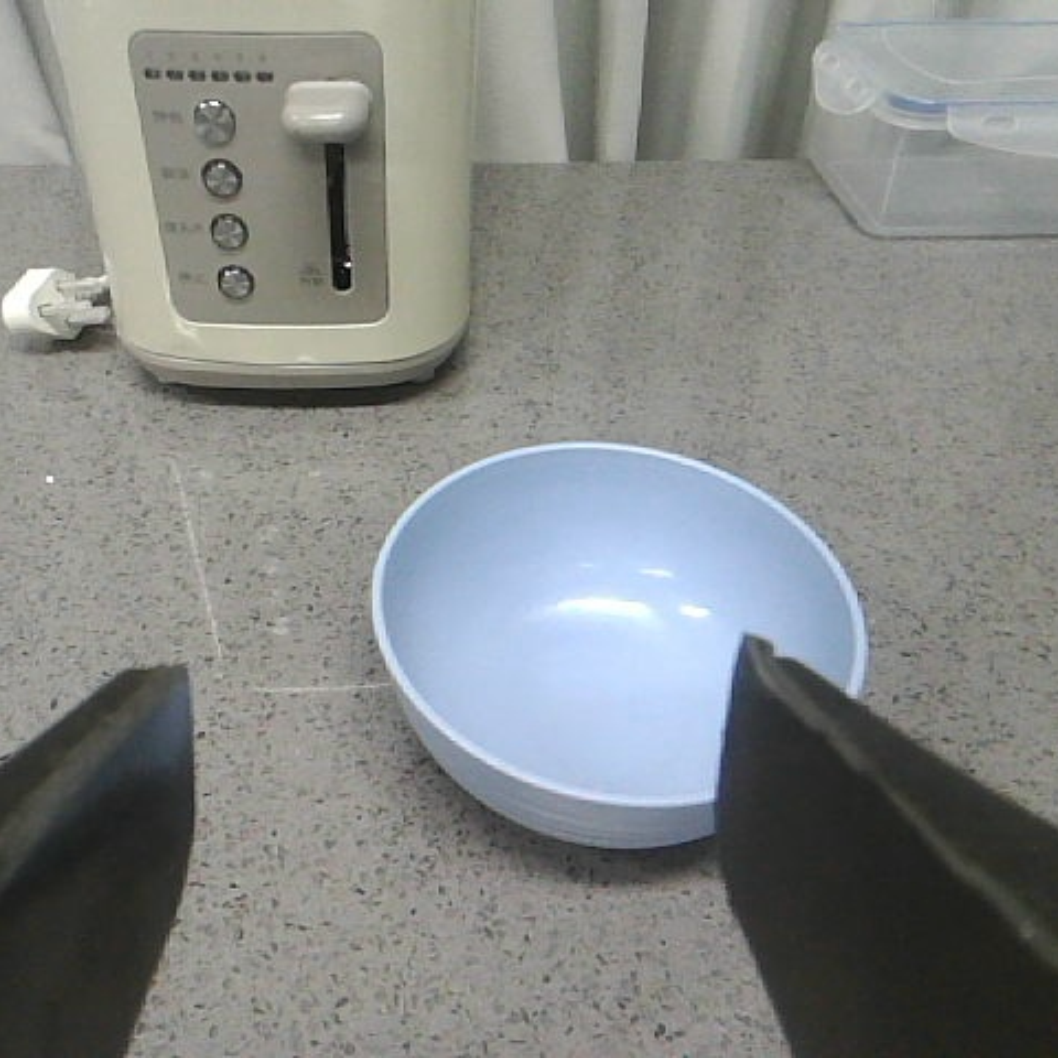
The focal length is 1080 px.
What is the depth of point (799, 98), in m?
0.651
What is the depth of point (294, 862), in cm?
29.6
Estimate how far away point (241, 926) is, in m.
0.282
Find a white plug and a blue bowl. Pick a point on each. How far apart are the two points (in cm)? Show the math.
White plug: at (47, 303), depth ≈ 47.5 cm
Blue bowl: at (571, 594), depth ≈ 35.8 cm
Offset in the image plane ≈ 24.5 cm
Depth offset = 47.5 - 35.8 = 11.7 cm
Distance = √(offset in the image plane² + depth offset²) = √(24.5² + 11.7²) = 27.2 cm
